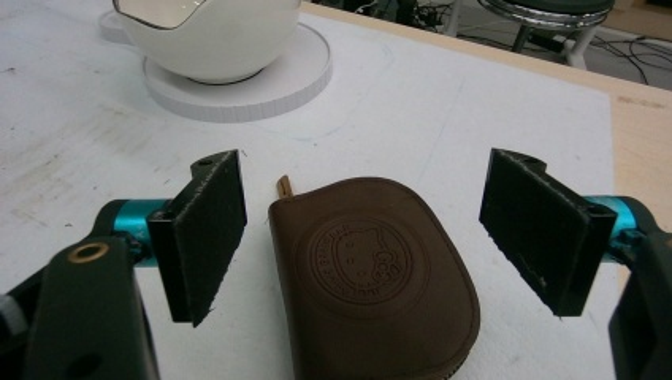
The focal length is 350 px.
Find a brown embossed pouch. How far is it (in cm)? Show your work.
Position in the image: (379, 293)
Opposite edges: (284, 297), (464, 267)
Size in the image = sqrt((464 - 284)^2 + (297 - 267)^2) = 182 px
True size ≈ 8.2 cm
Depth = focal length * true size / size in the image = 350 * 8.2 / 182 = 15.8 cm
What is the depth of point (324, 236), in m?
0.164
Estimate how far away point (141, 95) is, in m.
0.284
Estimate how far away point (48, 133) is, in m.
0.250
